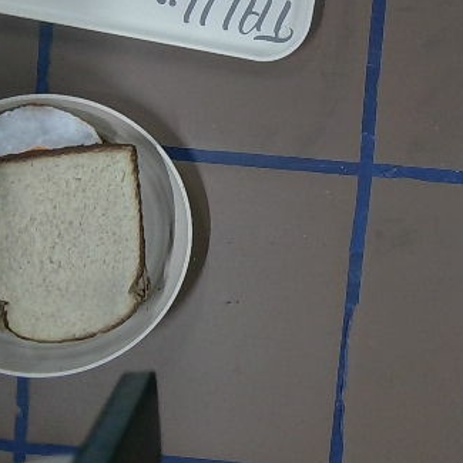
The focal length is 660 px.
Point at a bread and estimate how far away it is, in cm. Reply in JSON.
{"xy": [57, 208], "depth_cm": 47.9}
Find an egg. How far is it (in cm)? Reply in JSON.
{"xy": [26, 128], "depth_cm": 48.2}
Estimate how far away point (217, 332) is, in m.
0.506
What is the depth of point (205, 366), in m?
0.508
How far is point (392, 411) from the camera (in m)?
0.504
